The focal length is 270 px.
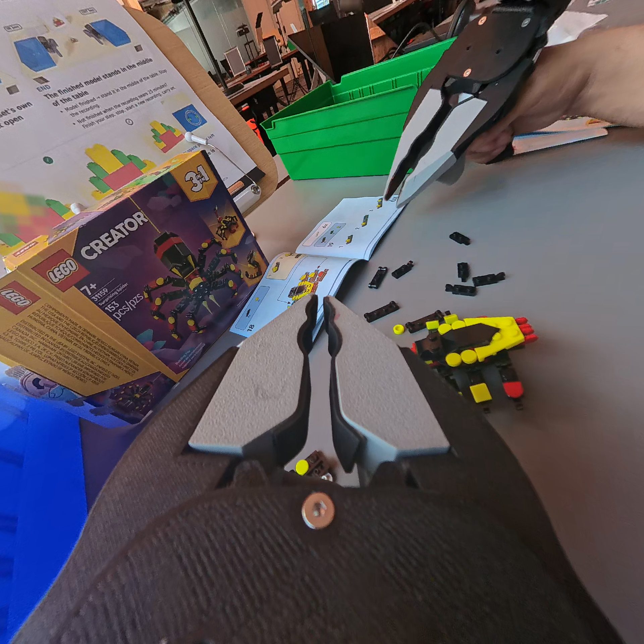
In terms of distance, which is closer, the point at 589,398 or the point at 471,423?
the point at 471,423

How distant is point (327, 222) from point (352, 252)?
9.2cm

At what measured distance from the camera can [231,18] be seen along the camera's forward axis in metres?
4.816

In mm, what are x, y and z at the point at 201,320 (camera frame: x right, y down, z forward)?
(-115, -1, 259)

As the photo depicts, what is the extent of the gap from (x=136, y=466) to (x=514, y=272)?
0.259 meters

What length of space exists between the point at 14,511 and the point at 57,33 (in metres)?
0.403

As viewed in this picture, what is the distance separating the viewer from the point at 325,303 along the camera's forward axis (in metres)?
0.125

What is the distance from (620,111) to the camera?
0.784ft

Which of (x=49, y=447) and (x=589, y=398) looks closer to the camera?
(x=589, y=398)

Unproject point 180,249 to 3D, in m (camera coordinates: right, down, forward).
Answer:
(-0.119, -0.062, 0.229)

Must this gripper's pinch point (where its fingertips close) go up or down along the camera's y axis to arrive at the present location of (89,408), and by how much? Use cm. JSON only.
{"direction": "down", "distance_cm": 8.3}

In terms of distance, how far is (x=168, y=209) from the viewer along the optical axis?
214 mm

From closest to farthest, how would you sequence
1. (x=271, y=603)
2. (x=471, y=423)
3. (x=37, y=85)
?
1. (x=271, y=603)
2. (x=471, y=423)
3. (x=37, y=85)

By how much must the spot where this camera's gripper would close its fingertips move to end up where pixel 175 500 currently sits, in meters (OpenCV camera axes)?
(-0.029, 0.051, -0.098)

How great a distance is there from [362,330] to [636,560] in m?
0.140

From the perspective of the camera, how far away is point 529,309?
0.190 meters

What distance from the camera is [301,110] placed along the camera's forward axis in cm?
50.9

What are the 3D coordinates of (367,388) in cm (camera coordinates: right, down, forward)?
(1.3, 2.0, 7.9)

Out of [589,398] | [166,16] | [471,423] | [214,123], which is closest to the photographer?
[471,423]

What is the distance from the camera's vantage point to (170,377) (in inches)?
9.81

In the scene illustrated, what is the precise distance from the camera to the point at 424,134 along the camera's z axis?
262 millimetres

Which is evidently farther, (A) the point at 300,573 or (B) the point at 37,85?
(B) the point at 37,85

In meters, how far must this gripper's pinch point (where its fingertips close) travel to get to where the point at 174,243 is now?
0.150

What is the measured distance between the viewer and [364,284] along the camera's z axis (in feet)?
0.866

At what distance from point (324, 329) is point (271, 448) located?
176 millimetres

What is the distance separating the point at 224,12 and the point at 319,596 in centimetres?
741.8

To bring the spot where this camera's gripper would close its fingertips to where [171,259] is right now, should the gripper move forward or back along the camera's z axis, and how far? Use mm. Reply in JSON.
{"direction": "forward", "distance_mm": 72}
